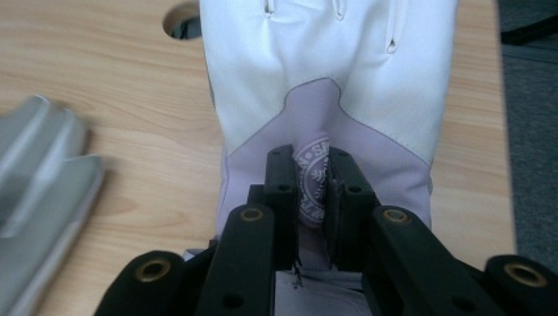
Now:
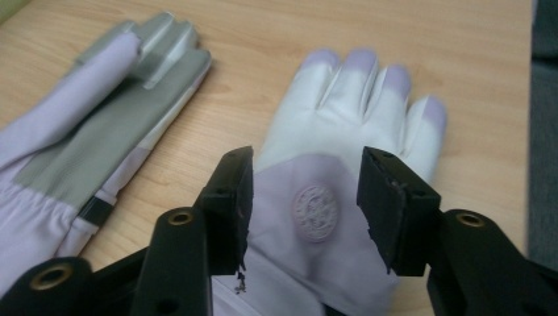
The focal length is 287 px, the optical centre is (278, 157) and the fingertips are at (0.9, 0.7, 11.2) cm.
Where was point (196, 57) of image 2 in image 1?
[80, 172]
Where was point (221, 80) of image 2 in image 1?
[124, 191]
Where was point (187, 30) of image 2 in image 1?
[69, 123]
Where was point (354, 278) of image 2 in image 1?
out of view
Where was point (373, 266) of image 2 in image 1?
out of view
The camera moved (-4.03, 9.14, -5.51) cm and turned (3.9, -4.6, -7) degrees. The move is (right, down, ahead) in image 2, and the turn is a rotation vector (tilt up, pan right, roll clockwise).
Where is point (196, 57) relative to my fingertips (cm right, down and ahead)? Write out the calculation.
Same point in image 1: (80, 172)
Lens distortion: small
Corrected for the turn = (80, 172) rotated by (-3.9, 4.6, 7) degrees = (110, 169)
Parallax in y = 169 - 57 = 112 px
Pixels from centre = 169 - 157 = 12 px
Depth = (focal length × move down - pixels from centre × move ahead) / parallax = (287 × 9.14 - 12 × (-5.51)) / 112 = (2623.18 - (-66.12)) / 112 = 2689.3 / 112 = 24.0 cm
Right of the camera = (x - centre x) × depth / focal length = (196 - 278) × 24.0 / 287 = -6.9 cm
Down from the camera = (y - centre y) × depth / focal length = (57 - 157) × 24.0 / 287 = -8.4 cm
Offset = (right, down, depth) - fingertips = (-6.9, -8.4, 24.0) - (0.9, 0.7, 11.2) = (-7.8, -9.1, 12.8) cm
Would the fingertips close on that exact spot? no
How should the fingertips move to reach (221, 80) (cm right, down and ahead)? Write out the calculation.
Same point in image 1: (124, 191)
Lens distortion: small
Corrected for the turn = (124, 191) rotated by (-3.9, 4.6, 7) degrees = (147, 192)
Parallax in y = 192 - 80 = 112 px
Pixels from centre = 192 - 157 = 35 px
Depth = (focal length × move down - pixels from centre × move ahead) / parallax = (287 × 9.14 - 35 × (-5.51)) / 112 = (2623.18 - (-192.85)) / 112 = 2816.03 / 112 = 25.1 cm
Right of the camera = (x - centre x) × depth / focal length = (221 - 278) × 25.1 / 287 = -5.0 cm
Down from the camera = (y - centre y) × depth / focal length = (80 - 157) × 25.1 / 287 = -6.7 cm
Offset = (right, down, depth) - fingertips = (-5.0, -6.7, 25.1) - (0.9, 0.7, 11.2) = (-5.9, -7.4, 13.9) cm
Would the fingertips close on that exact spot? no
